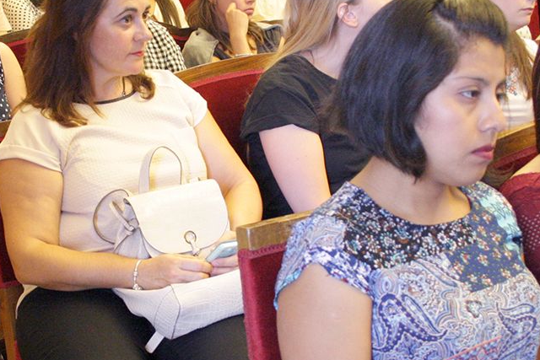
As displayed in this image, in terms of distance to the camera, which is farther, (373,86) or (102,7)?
(102,7)

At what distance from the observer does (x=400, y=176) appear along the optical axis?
1.50 m

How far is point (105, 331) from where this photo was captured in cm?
204

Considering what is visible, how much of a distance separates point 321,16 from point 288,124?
35cm

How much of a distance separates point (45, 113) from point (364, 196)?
3.03ft

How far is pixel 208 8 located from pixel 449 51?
8.29ft

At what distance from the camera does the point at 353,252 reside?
1.41 meters

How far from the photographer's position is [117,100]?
7.45 ft

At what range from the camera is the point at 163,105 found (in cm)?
231

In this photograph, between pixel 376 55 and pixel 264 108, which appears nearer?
pixel 376 55

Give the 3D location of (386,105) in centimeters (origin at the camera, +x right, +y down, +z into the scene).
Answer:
(16, -10, 147)

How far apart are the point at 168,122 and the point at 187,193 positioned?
25 centimetres

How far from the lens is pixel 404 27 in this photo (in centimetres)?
149

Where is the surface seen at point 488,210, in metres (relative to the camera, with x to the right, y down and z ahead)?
(0.33, 0.05, 1.62)

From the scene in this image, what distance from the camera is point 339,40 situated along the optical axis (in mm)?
2513

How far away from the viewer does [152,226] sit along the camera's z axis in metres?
2.06

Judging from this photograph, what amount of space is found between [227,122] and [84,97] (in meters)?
0.52

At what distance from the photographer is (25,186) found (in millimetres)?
2137

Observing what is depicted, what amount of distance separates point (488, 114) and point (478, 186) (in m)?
0.22

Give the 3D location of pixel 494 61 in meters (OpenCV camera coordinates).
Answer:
(0.31, -0.16, 1.50)

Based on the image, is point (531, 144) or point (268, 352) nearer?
point (268, 352)
